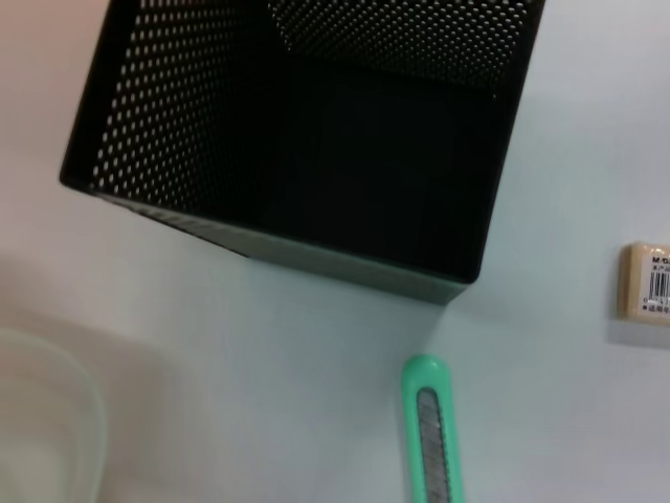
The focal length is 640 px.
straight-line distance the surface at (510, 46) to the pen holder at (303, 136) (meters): 0.075
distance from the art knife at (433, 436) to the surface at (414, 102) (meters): 0.110
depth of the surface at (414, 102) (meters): 0.216
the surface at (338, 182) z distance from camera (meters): 0.217
